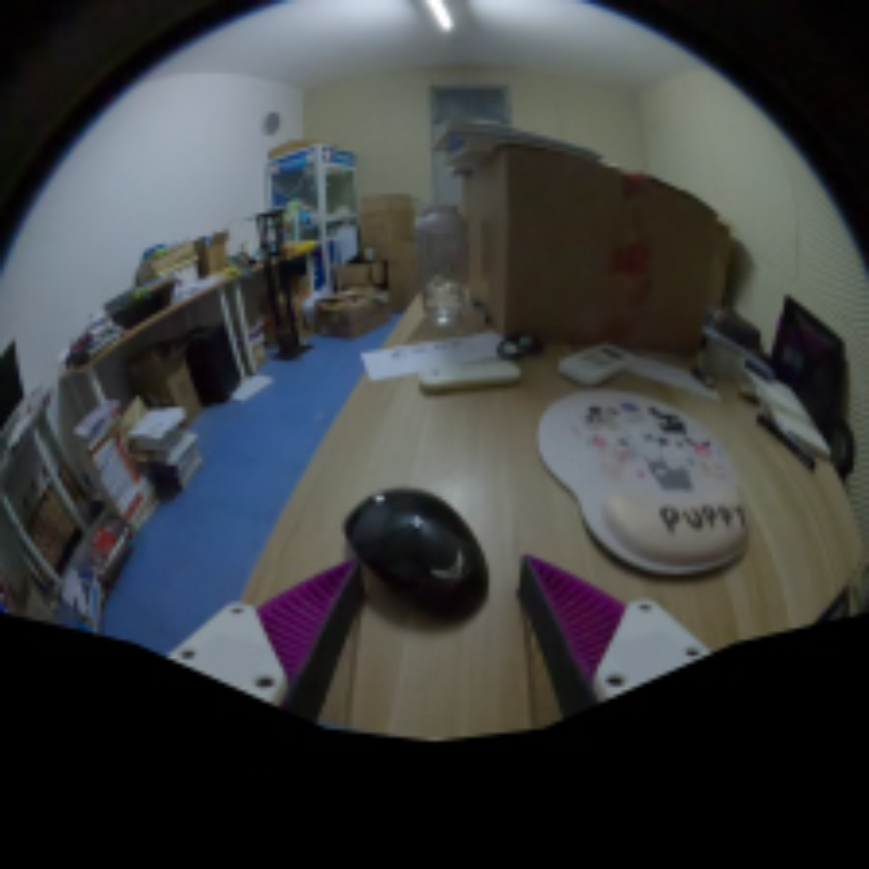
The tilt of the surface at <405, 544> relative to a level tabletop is 20°.
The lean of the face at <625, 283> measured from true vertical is 2°.
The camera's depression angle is 37°.
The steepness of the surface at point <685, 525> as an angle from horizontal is 4°.
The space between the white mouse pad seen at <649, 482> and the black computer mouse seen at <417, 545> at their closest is 8.6 centimeters.
